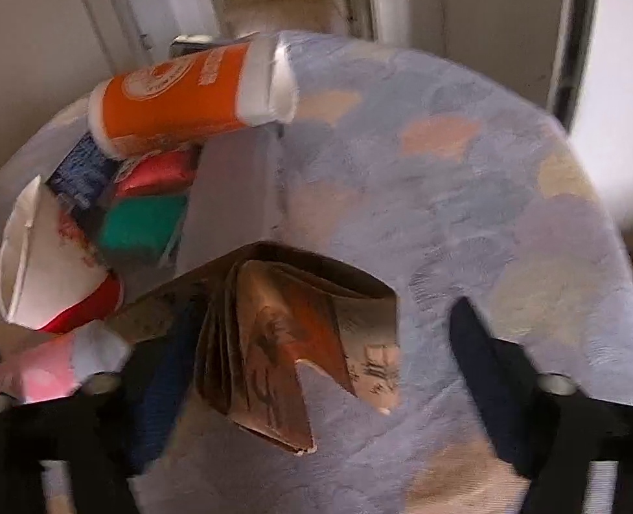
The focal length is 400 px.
Query: Which is the more distant of the surface at column 503, row 248 and the surface at column 9, row 43?
Result: The surface at column 9, row 43.
Query: Estimate the camera's range to the surface at column 52, row 24.
Result: 26.7 inches.
Query: How far is the surface at column 407, row 483 from me, looking through this camera?
Result: 5.8 inches.
